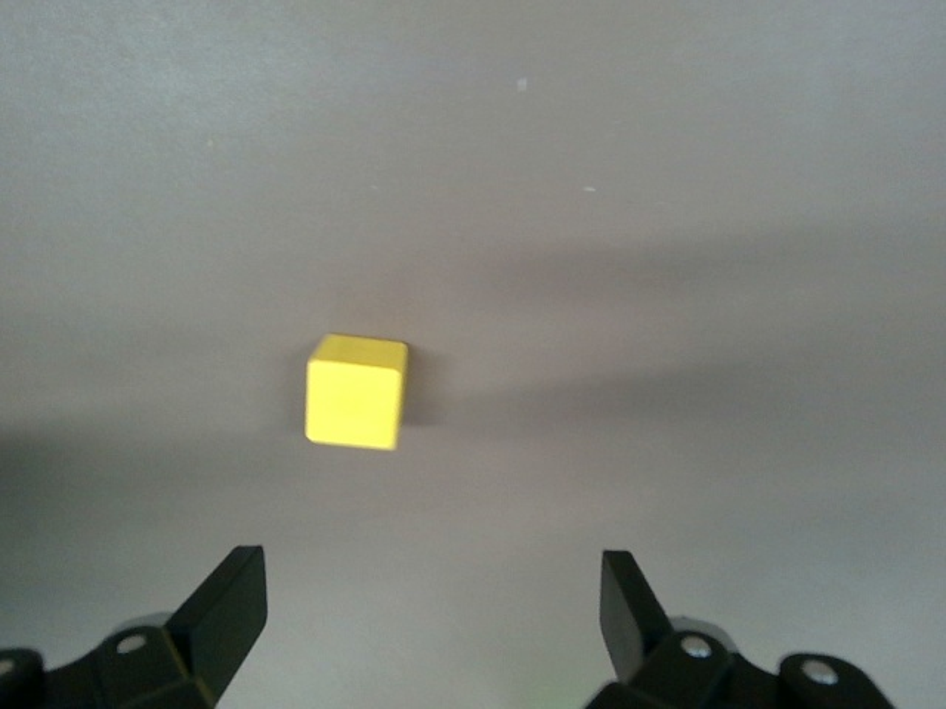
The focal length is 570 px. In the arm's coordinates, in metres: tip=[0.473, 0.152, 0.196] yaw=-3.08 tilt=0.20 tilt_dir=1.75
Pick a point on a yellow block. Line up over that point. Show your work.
Yellow block: pixel (352, 372)
Where the gripper would land: (447, 353)
Error right in the picture: about -0.050 m
Error up in the picture: about 0.006 m, ignoring height (the point only appears below the landing spot because of the viewpoint)
Picture right, in the arm's axes = (cos(yaw), sin(yaw)) = (cos(-3.08), sin(-3.08)) = (-0.998, -0.062)
Picture up, in the arm's axes = (-sin(yaw), cos(yaw)) = (0.062, -0.998)
Move = error right * picture right + error up * picture up = -0.050 * (-0.998, -0.062) + 0.006 * (0.062, -0.998) = (0.050, -0.003) m
Goal = tip + move = (0.473, 0.152) + (0.050, -0.003) = (0.523, 0.149) m
Length of the move = sqrt(0.050^2 + (-0.003)^2) = 0.050 m
Lined up before moving (within 0.02 m)? 0.050 >= 0.02, so no
